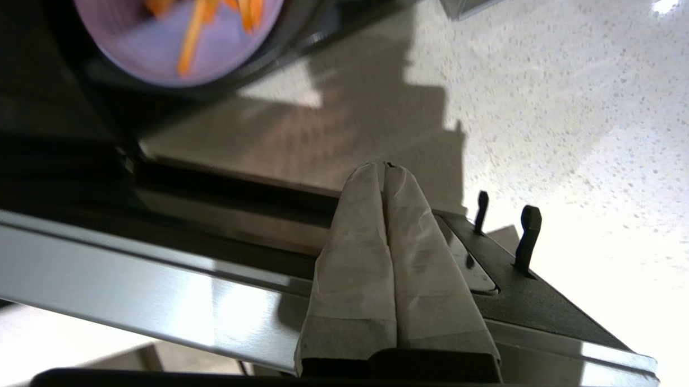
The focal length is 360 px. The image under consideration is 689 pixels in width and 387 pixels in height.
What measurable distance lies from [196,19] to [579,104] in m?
0.379

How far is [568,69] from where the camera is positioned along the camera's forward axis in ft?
1.144

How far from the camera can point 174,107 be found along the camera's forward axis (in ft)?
1.369

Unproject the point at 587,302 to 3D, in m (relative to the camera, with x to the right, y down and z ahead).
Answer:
(0.251, 0.113, 0.367)

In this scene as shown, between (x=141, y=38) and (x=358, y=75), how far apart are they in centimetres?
21.3

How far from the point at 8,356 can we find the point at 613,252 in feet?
2.521

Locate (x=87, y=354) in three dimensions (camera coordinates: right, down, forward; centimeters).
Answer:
(-34.2, 21.4, 47.0)

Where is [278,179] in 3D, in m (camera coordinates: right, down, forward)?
(-0.075, -0.015, 0.406)

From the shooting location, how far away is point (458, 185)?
0.376 metres

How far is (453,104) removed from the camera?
36.9cm

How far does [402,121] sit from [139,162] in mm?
310

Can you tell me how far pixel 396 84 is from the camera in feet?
1.234

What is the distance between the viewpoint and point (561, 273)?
0.369 meters

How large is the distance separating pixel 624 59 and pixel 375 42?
0.782 ft

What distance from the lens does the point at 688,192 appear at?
1.135ft

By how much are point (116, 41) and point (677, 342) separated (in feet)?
2.042

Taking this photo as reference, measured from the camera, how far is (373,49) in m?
0.376

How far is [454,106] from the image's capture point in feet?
1.211
